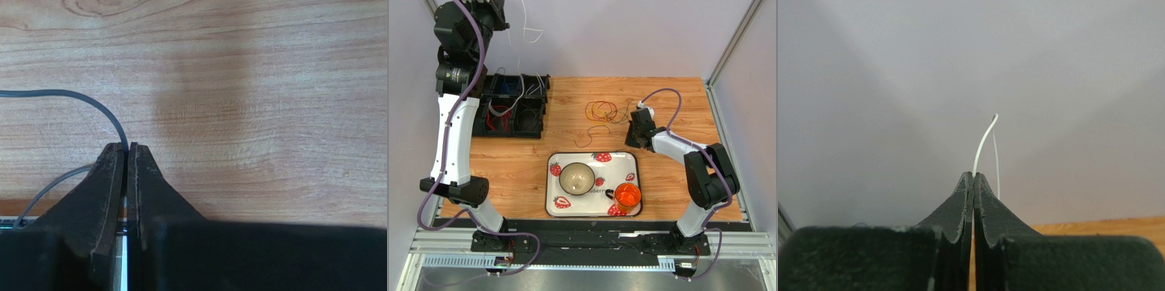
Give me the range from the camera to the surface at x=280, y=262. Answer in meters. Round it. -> 0.03
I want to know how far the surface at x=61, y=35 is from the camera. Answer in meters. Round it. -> 0.17
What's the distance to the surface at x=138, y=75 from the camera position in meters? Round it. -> 0.17
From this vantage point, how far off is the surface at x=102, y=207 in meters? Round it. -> 0.09
